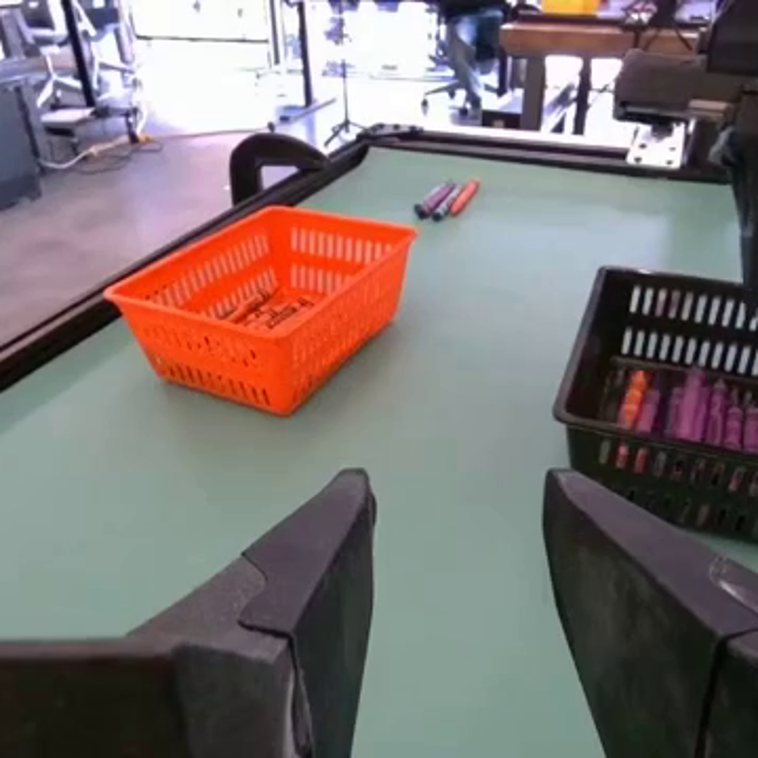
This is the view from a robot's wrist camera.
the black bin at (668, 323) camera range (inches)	15.6
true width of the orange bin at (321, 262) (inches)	6.9
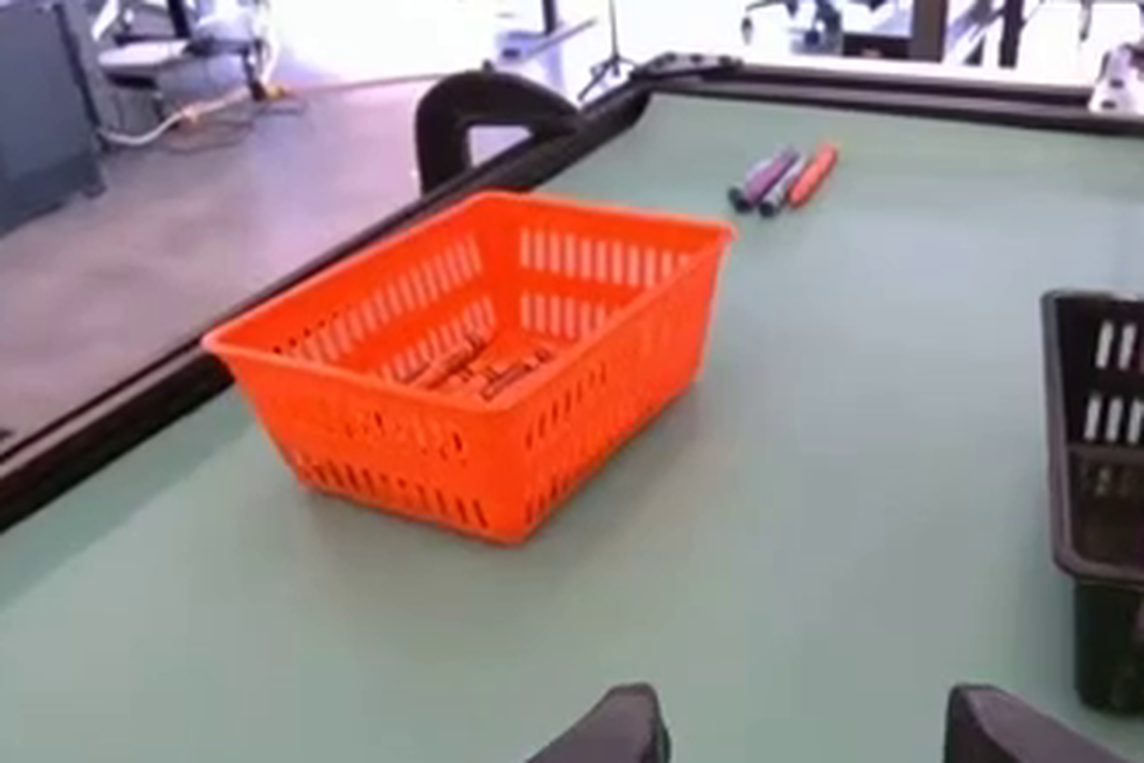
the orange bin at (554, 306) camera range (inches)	18.2
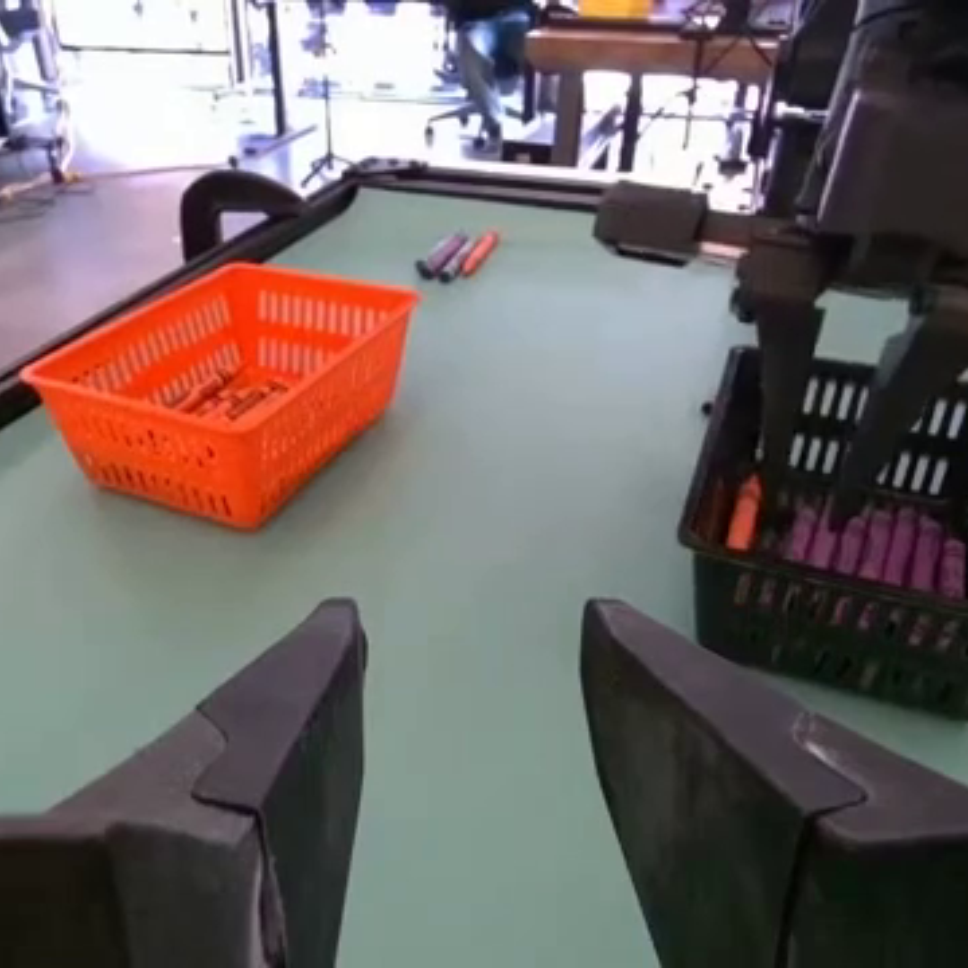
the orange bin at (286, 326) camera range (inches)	18.4
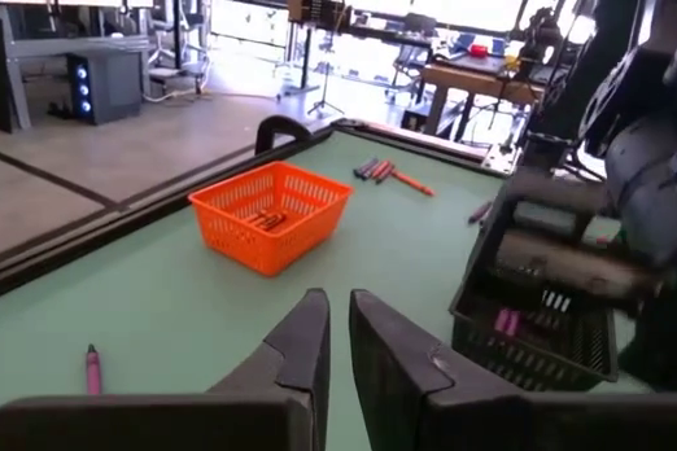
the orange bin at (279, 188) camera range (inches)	20.7
